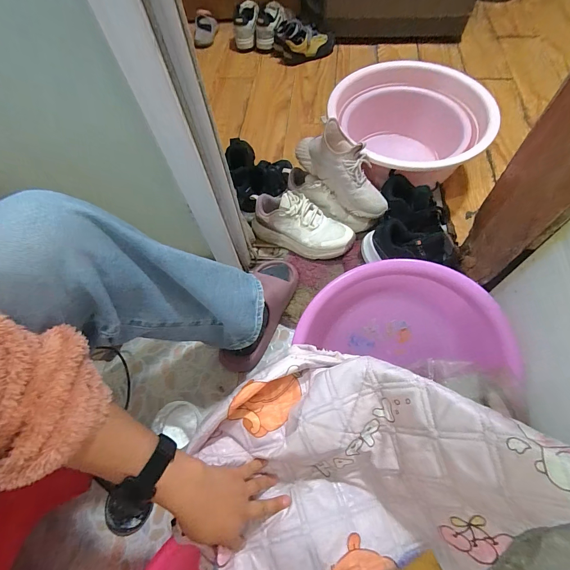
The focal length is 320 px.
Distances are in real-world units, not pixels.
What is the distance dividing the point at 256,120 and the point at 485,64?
86.6cm

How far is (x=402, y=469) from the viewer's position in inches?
16.25

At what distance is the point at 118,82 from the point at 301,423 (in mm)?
485

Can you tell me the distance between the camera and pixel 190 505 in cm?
34.5

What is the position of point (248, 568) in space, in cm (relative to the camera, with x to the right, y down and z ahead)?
(-4.9, 38.1, 43.1)

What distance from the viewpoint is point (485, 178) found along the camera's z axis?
85.7cm

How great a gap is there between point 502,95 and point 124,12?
3.832 feet

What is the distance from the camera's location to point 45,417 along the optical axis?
0.267 meters

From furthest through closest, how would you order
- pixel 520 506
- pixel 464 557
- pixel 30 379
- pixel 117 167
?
pixel 117 167, pixel 464 557, pixel 520 506, pixel 30 379

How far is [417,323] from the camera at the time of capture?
1.951 ft

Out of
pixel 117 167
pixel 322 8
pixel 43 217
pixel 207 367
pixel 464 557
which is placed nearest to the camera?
pixel 43 217

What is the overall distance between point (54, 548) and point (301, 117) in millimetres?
1180

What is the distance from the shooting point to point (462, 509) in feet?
1.308

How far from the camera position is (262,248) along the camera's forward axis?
799 millimetres

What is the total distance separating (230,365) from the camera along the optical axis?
673 millimetres

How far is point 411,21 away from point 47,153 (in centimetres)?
126.8

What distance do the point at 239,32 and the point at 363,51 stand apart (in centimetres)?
46.5

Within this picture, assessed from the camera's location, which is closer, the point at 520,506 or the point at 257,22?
the point at 520,506

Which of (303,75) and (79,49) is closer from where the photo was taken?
(79,49)

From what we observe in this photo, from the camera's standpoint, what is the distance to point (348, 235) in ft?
2.331

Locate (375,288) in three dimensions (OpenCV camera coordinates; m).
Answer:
(0.164, 0.007, 0.583)

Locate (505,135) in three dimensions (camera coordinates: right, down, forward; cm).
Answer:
(66.7, -45.4, 97.0)

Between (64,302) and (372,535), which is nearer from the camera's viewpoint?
(64,302)
